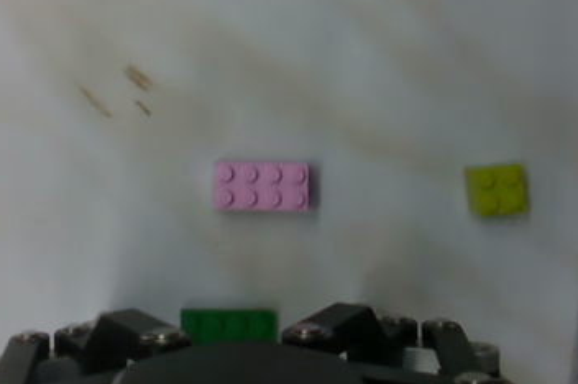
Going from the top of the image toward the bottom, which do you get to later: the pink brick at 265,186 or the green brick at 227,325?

The green brick.

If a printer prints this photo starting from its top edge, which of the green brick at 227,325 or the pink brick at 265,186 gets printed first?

The pink brick.

